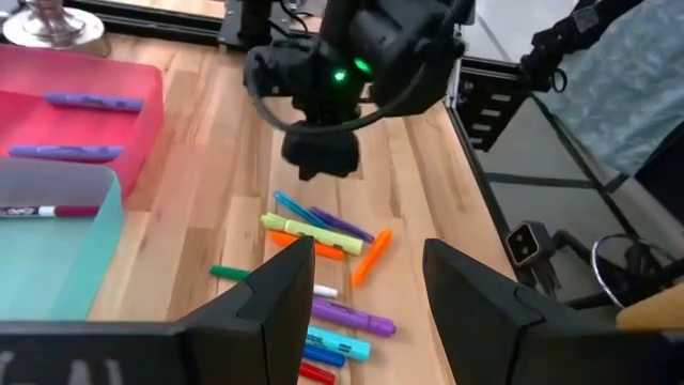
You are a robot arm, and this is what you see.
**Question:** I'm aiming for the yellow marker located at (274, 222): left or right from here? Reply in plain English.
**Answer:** It's left for the yellow marker located at (274, 222).

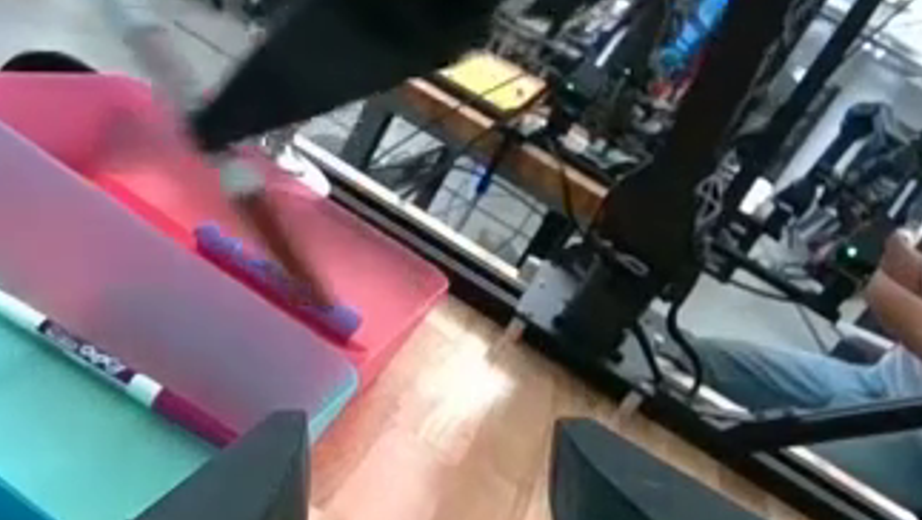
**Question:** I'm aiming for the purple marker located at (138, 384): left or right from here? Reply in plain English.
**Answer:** It's left for the purple marker located at (138, 384).

